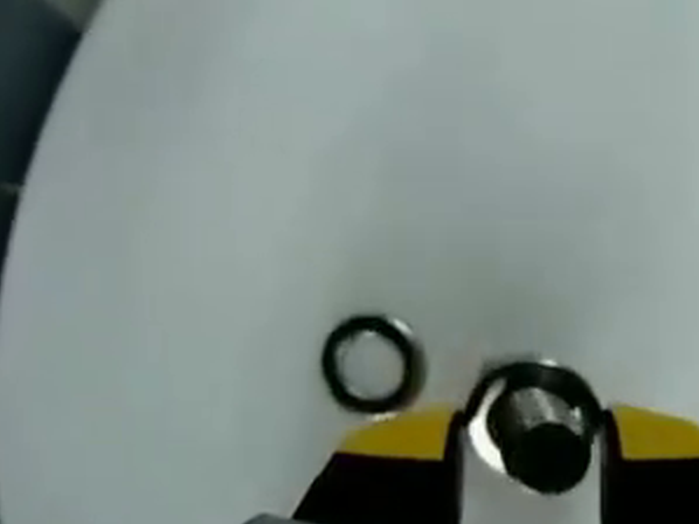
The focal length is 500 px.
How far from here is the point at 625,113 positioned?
5.77 inches

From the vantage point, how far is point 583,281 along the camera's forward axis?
0.482ft

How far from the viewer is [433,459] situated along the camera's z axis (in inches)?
3.31

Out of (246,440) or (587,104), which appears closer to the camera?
(587,104)

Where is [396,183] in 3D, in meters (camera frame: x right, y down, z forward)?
(0.016, -0.026, 0.165)

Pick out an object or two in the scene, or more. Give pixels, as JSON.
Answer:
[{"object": "large washer", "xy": [536, 389]}]

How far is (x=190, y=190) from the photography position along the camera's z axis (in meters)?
0.19

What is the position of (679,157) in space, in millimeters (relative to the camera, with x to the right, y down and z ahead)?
(112, -35, 140)

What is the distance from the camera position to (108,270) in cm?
19.4

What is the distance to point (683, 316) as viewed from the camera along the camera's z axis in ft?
0.45

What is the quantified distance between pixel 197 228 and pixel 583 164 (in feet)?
0.46

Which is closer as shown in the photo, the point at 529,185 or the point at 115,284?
the point at 529,185

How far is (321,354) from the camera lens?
0.548 feet

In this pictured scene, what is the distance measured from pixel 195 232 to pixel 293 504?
103 millimetres

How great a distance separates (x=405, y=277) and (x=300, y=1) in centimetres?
11.8

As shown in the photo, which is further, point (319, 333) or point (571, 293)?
point (319, 333)

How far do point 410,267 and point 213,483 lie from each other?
11.4 centimetres

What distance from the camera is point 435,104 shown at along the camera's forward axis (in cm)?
16.4
